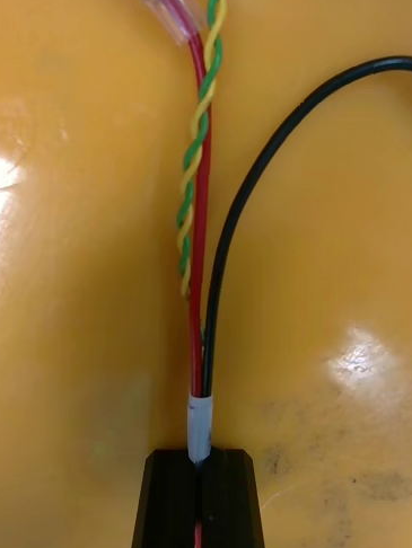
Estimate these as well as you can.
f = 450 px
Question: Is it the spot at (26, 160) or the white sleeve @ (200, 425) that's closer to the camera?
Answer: The spot at (26, 160) and the white sleeve @ (200, 425) differ in depth, and the closer of them is the spot at (26, 160).

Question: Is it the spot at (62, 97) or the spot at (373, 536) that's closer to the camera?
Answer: The spot at (62, 97) and the spot at (373, 536) differ in depth, and the closer of them is the spot at (62, 97).

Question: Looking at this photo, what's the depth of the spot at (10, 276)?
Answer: From where the picture was taken, the spot at (10, 276) is about 7.6 centimetres away.

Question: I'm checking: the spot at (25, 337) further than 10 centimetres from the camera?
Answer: nope

